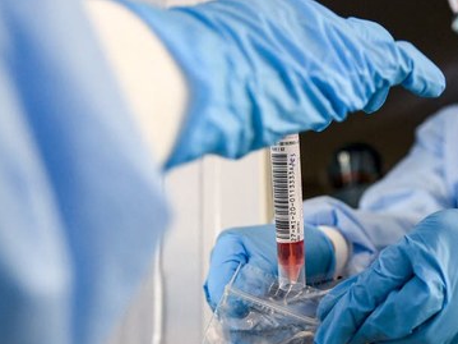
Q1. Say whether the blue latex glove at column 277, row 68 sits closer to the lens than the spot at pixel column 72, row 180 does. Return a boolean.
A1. false

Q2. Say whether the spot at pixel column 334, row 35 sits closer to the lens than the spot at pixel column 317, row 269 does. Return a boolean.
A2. true

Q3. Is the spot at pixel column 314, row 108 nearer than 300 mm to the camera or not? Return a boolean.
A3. false

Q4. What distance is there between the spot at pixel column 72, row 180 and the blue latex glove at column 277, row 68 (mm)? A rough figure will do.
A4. 139

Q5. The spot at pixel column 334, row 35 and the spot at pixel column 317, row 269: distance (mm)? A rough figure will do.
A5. 304

